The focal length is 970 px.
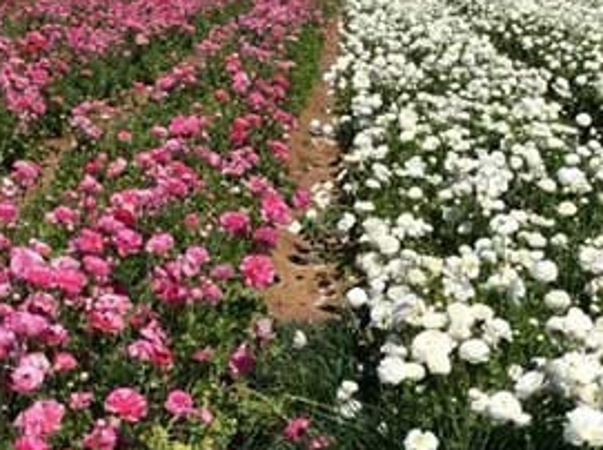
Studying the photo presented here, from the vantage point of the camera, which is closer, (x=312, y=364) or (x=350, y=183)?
(x=312, y=364)

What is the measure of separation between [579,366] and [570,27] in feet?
51.9

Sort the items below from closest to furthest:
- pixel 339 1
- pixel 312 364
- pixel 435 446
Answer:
pixel 435 446, pixel 312 364, pixel 339 1

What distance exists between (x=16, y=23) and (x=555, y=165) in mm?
10409

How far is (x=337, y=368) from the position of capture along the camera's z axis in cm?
469

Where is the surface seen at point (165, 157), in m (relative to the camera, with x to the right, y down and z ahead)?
(-0.92, -0.46, 6.61)

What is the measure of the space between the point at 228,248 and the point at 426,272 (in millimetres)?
1532

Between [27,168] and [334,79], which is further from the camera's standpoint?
[334,79]

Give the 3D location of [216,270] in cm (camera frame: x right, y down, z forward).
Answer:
(-42, 23, 483)

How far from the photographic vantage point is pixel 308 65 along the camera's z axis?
52.5ft

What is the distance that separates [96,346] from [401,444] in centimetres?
160

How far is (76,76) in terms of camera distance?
12.6 m

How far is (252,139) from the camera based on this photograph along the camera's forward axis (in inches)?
359

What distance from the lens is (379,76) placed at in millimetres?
12971

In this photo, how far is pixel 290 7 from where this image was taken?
2173 cm

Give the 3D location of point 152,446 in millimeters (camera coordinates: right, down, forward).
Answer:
(-591, 878, 3859)

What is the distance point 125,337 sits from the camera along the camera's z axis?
4.51 meters

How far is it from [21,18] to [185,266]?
12.9m

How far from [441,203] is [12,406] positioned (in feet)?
12.9

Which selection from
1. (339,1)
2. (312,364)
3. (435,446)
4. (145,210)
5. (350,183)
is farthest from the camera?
(339,1)

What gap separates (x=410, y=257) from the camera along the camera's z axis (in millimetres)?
4964

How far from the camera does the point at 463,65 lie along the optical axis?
13.6 m

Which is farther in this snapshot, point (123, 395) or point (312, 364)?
point (312, 364)
